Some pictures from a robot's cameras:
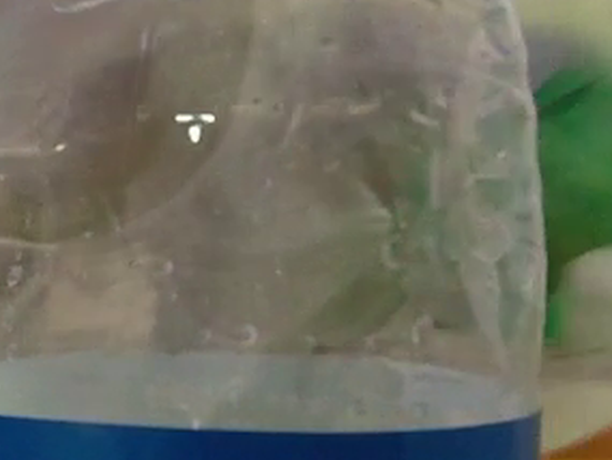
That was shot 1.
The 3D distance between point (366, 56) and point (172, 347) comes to 3.1 cm.
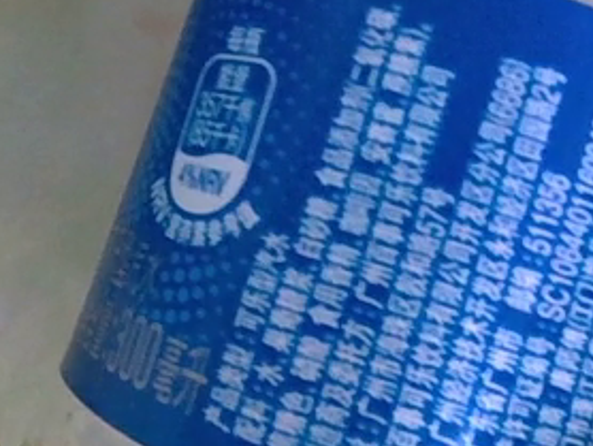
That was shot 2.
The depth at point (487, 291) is 6.5 cm.
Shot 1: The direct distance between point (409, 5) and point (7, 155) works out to 3.9 cm.
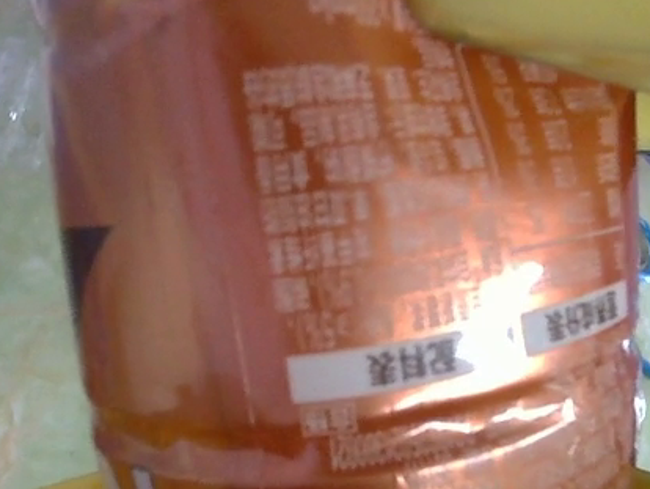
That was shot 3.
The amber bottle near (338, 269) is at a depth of 4.9 cm.
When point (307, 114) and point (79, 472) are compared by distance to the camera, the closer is point (307, 114).
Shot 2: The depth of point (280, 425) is 6.5 cm.
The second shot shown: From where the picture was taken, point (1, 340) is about 12.8 cm away.
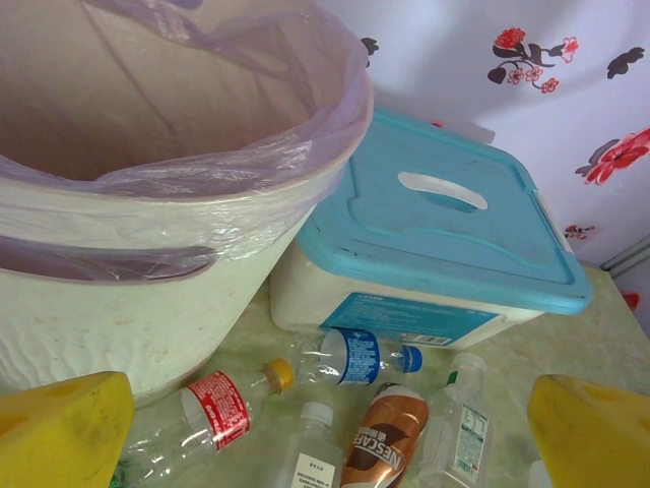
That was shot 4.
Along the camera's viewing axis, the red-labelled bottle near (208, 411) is 31.7 cm out.
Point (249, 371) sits 38.1 cm from the camera.
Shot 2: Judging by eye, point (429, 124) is 6.5 cm from the camera.
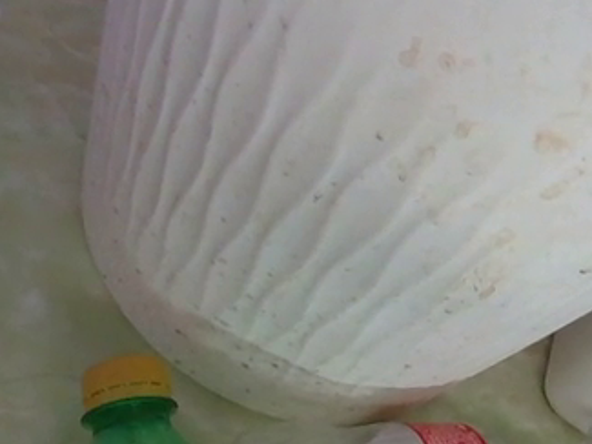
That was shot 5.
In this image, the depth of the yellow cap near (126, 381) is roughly 25.5 cm.
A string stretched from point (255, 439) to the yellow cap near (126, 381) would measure 5.1 cm.
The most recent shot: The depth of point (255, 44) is 17.6 cm.
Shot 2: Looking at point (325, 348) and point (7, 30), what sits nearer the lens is point (325, 348).
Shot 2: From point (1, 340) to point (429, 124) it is 8.8 cm.
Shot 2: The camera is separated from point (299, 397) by 6.5 cm.
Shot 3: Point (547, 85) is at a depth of 5.4 cm.
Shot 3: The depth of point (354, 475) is 5.0 cm.
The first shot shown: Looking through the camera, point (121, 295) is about 6.3 cm away.
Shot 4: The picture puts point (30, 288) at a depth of 16.0 cm.
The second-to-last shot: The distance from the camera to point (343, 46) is 23.2 cm.
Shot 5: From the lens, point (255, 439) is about 26.3 cm away.
